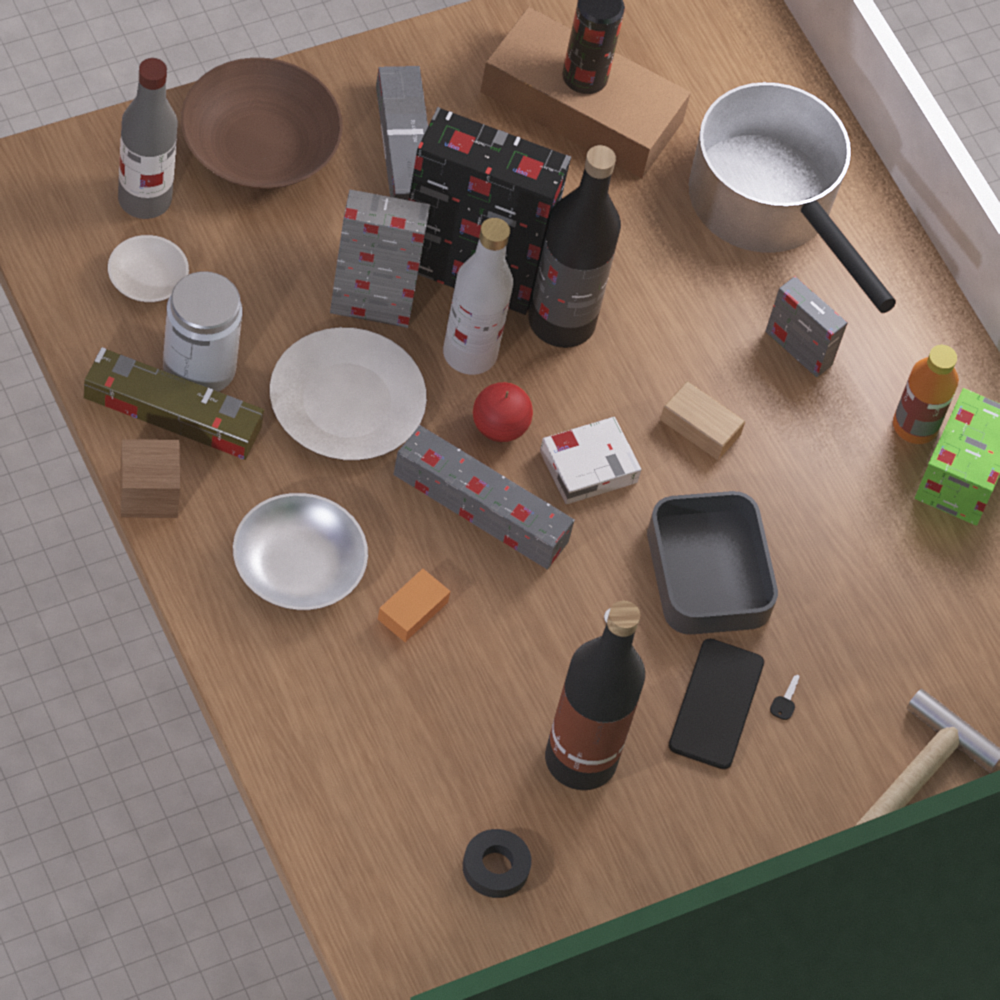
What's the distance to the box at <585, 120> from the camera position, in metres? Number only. 4.15
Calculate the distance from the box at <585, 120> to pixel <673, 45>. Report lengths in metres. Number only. 0.20
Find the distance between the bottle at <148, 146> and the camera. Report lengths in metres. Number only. 3.95
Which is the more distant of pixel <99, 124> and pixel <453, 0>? pixel <453, 0>
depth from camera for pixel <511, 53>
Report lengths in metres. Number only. 4.17
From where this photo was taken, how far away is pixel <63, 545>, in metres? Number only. 4.90
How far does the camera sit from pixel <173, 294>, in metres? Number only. 3.86
